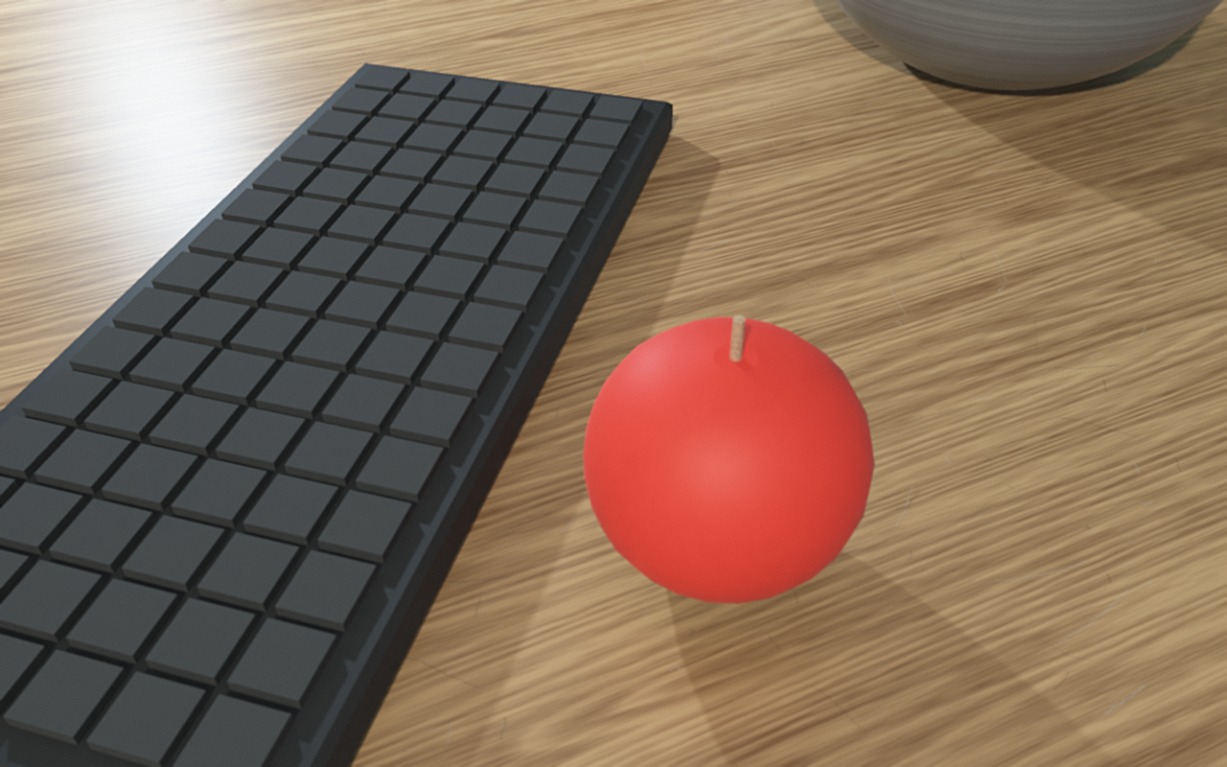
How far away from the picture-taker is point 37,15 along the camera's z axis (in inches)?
19.79

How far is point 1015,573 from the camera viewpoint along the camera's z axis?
9.95 inches

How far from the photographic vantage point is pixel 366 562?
9.41 inches

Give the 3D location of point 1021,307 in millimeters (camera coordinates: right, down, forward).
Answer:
(127, -24, 330)

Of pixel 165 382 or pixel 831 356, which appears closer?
pixel 165 382

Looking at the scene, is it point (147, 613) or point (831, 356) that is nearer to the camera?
point (147, 613)

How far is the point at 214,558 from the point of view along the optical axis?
240 mm

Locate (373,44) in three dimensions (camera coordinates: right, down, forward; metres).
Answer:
(-0.108, -0.152, 0.476)

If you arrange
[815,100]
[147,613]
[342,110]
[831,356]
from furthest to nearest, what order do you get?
[815,100], [342,110], [831,356], [147,613]

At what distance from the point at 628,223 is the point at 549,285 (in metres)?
0.06

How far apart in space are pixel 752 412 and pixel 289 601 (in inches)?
4.21

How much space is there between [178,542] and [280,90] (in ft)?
0.85

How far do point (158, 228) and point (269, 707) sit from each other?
0.21m

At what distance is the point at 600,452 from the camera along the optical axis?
225 mm

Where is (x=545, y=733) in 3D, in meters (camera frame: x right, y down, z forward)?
(-0.014, 0.073, 0.222)

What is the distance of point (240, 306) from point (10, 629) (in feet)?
0.36

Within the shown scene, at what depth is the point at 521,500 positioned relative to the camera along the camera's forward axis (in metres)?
0.27

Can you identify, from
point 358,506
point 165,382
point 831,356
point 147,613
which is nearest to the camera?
point 147,613

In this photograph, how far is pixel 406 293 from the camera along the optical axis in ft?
1.03

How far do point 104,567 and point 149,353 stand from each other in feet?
0.24

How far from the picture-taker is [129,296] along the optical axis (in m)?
0.31

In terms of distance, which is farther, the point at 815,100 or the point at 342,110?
the point at 815,100

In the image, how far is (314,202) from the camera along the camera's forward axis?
1.136ft
